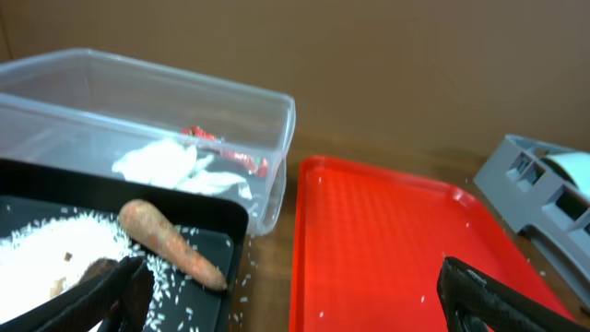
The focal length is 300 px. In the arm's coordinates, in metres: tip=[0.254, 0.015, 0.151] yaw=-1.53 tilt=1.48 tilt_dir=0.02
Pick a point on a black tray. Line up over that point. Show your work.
Black tray: at (41, 190)
Where the gripper would land: below the image
Gap right in the image ≈ -0.227 m
Gap up in the image ≈ 0.179 m
Image right, in the arm's axes = (cos(yaw), sin(yaw)) = (cos(-1.53), sin(-1.53)) = (0.041, -0.999)
Image up, in the arm's axes = (-sin(yaw), cos(yaw)) = (0.999, 0.041)
Move = gap right × image right + gap up × image up = -0.227 × (0.041, -0.999) + 0.179 × (0.999, 0.041) = (0.170, 0.234) m
Target = tip + move = (0.254, 0.015) + (0.170, 0.234) = (0.424, 0.249) m
Length of the move = √(0.170² + 0.234²) = 0.289 m
Already lined up (within 0.02 m)? 0.289 ≥ 0.02, so no
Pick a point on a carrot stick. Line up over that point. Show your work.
Carrot stick: at (146, 225)
Where the gripper would land: below the image
Gap right in the image ≈ -0.108 m
Gap up in the image ≈ 0.142 m
Image right, in the arm's axes = (cos(yaw), sin(yaw)) = (cos(-1.53), sin(-1.53)) = (0.041, -0.999)
Image up, in the arm's axes = (-sin(yaw), cos(yaw)) = (0.999, 0.041)
Move = gap right × image right + gap up × image up = -0.108 × (0.041, -0.999) + 0.142 × (0.999, 0.041) = (0.137, 0.114) m
Target = tip + move = (0.254, 0.015) + (0.137, 0.114) = (0.391, 0.129) m
Length of the move = √(0.137² + 0.114²) = 0.178 m
Already lined up (within 0.02 m)? 0.178 ≥ 0.02, so no
